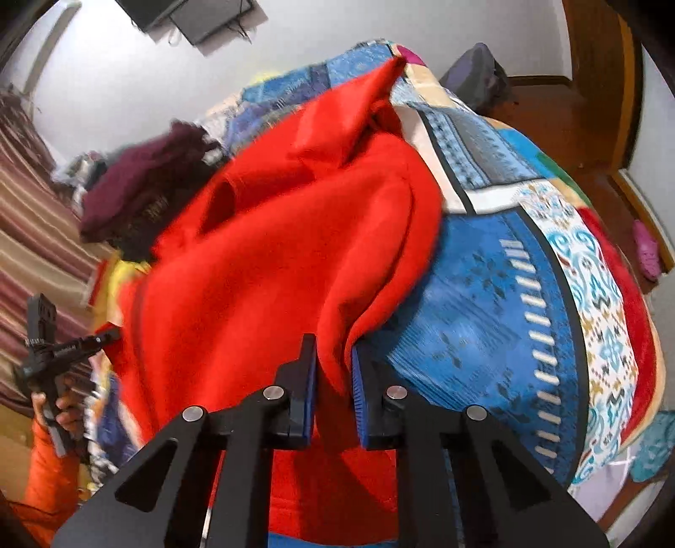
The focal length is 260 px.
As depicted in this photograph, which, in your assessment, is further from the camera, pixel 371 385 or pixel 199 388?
pixel 199 388

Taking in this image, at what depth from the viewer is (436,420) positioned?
0.064m

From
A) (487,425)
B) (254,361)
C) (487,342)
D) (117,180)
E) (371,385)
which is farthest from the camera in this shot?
(117,180)

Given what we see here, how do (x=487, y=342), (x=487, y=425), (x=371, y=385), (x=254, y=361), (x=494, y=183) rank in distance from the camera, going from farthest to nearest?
(x=494, y=183)
(x=254, y=361)
(x=487, y=342)
(x=371, y=385)
(x=487, y=425)

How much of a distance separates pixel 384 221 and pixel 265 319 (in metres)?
0.079

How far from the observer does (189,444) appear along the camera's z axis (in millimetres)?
51

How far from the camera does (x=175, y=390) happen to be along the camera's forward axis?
5.27 inches

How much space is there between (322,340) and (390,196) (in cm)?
8.4

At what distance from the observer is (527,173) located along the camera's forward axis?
0.509ft

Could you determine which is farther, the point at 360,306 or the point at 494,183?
the point at 494,183

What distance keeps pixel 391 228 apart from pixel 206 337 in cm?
11.8

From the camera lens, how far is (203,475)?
0.049 meters

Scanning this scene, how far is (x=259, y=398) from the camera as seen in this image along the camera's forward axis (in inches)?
2.81

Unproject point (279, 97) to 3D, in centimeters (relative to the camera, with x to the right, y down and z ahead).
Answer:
(-14.0, -50.2, 58.3)

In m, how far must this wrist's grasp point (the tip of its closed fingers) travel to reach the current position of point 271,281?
0.048

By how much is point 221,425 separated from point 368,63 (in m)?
0.784

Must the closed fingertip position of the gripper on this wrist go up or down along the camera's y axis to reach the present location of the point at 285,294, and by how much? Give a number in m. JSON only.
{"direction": "up", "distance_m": 0.028}

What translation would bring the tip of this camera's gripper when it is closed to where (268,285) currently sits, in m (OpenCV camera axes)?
(-0.033, -0.033, 0.007)

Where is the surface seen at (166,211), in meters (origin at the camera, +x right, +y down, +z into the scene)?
(-0.287, -0.118, 0.382)

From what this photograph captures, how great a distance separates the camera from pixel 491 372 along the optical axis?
93 millimetres

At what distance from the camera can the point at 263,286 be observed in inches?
5.37

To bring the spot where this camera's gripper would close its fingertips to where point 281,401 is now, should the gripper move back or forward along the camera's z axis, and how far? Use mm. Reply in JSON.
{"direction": "back", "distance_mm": 58}

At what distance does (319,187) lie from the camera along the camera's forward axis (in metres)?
0.146

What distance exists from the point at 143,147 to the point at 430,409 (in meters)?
0.525

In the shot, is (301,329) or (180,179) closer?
(301,329)

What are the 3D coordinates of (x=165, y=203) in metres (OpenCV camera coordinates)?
(-0.284, -0.130, 0.371)

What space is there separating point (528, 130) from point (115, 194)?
5.070ft
